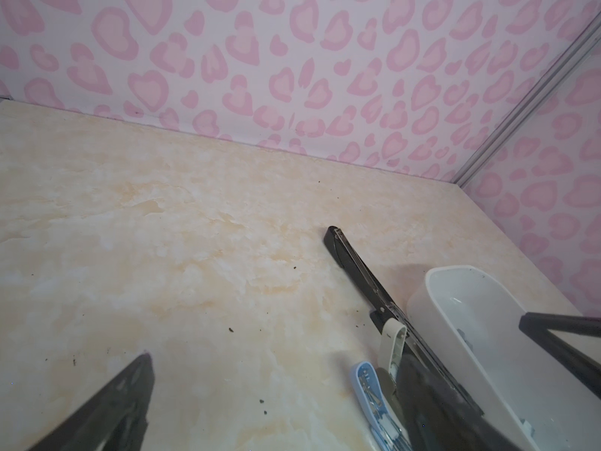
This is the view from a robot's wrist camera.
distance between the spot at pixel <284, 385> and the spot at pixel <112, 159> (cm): 40.9
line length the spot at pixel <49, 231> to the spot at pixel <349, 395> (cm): 39.7
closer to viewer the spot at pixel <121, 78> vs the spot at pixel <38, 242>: spot at pixel <38, 242>
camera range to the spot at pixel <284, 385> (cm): 26.9
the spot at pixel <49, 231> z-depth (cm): 27.3
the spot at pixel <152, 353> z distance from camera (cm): 23.8
